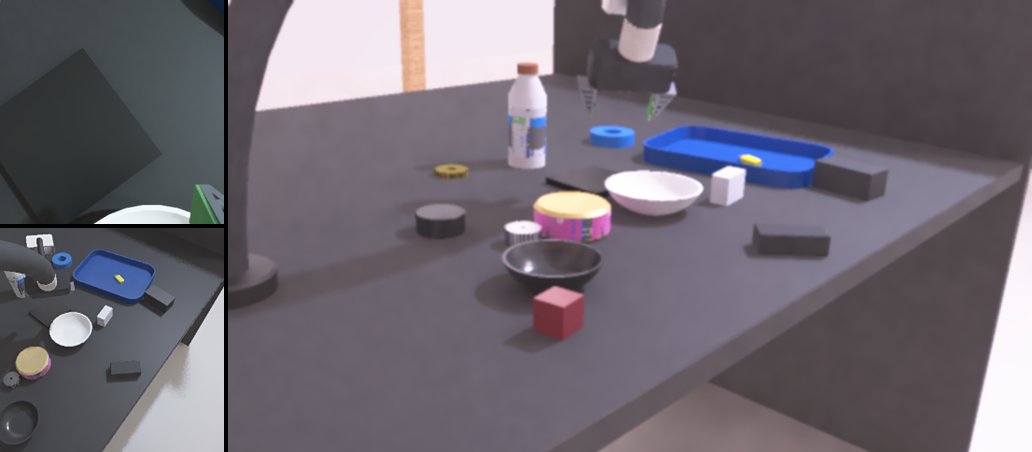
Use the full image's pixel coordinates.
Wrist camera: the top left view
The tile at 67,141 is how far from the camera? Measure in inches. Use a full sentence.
The depth of the tile at 67,141 is 8.5 in.
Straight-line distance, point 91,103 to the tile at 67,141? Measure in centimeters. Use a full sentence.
Measured in 3D, the distance from point 91,103 to the tile at 67,141 is 3.1 cm.
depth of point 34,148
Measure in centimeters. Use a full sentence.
The z-distance from the camera to point 34,148 is 21.4 cm.
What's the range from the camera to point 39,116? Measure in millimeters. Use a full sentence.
Point 39,116 is at a depth of 217 mm.
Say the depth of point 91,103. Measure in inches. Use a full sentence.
Along the camera's viewing axis, point 91,103 is 8.6 in out.
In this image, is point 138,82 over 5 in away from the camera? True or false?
True
